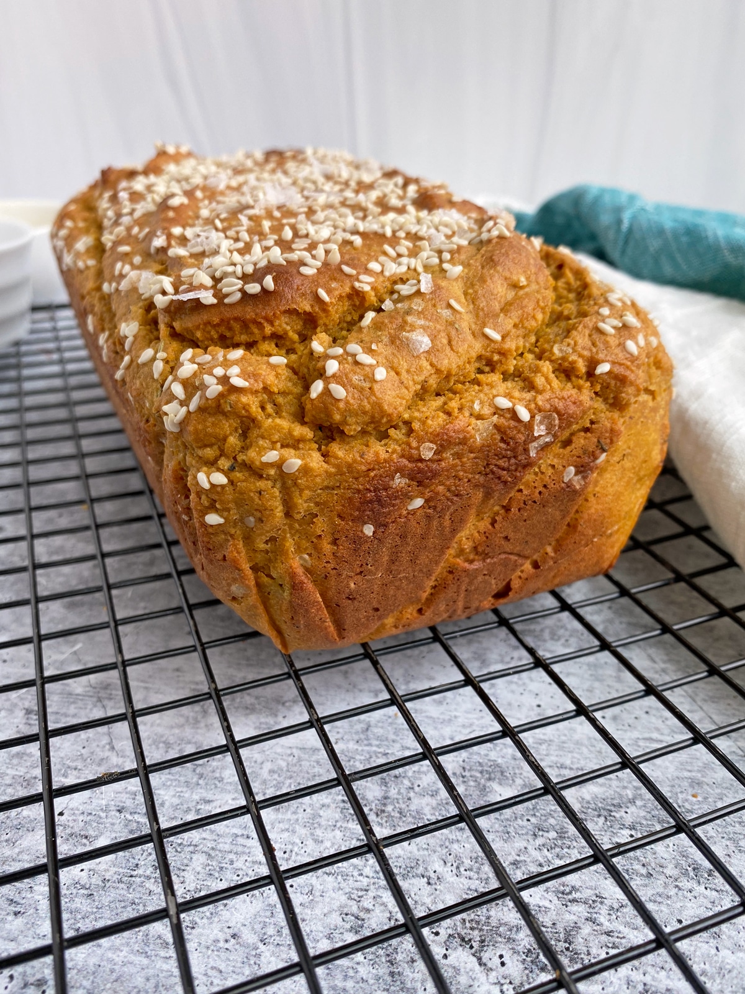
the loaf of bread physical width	10.9 cm.
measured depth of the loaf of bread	27.5 cm.
